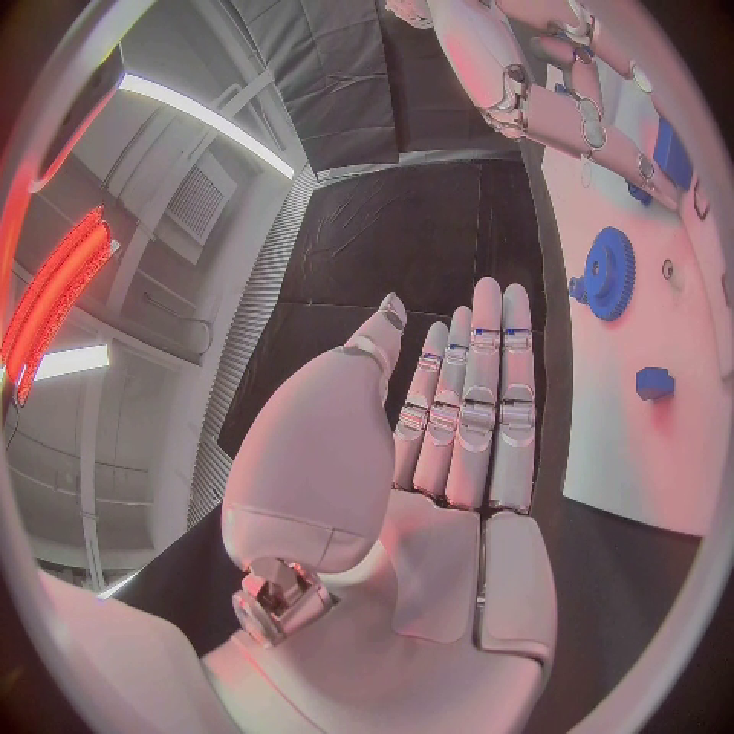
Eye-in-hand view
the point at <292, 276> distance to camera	114.5 centimeters
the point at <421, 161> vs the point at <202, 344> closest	The point at <421, 161>
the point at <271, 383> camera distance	97.4 centimeters
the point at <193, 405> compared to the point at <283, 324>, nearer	The point at <283, 324>
